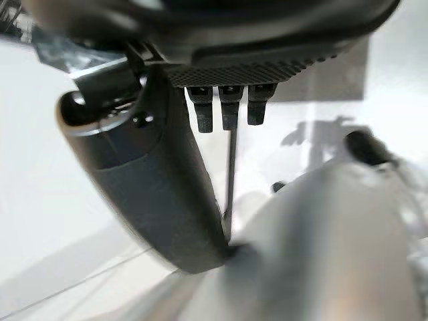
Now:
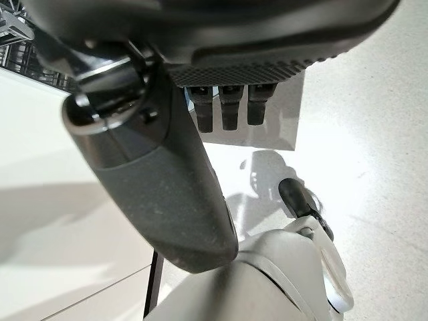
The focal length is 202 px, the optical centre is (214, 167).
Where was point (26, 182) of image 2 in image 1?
hidden
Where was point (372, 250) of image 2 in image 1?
out of view
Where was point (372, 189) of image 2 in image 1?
out of view
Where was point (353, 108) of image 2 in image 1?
out of view
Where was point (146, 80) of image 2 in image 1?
on the gripper
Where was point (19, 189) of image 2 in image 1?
hidden
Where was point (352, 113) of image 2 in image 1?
out of view
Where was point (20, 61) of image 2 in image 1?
hidden
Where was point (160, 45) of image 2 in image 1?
on the gripper
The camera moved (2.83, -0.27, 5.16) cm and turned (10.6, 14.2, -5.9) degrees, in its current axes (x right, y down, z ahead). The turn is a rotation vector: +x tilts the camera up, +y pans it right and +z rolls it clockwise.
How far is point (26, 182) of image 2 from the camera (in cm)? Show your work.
In image 1: hidden, so can't triangulate
Depth ≈ 33.5 cm
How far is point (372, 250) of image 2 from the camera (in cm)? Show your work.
In image 1: out of view, so can't triangulate
Depth ≈ 54.4 cm
